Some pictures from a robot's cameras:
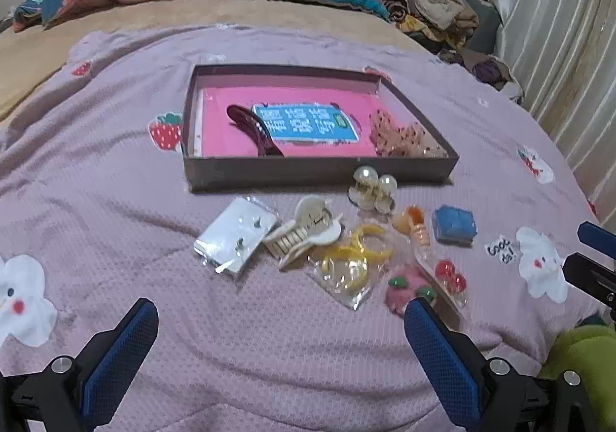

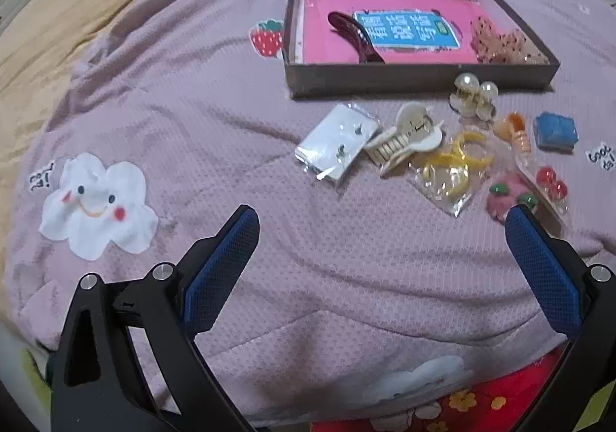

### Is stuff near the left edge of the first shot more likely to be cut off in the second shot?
no

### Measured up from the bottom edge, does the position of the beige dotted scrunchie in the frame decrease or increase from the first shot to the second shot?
increase

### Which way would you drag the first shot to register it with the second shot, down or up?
up

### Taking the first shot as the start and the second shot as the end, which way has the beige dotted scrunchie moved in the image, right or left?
right

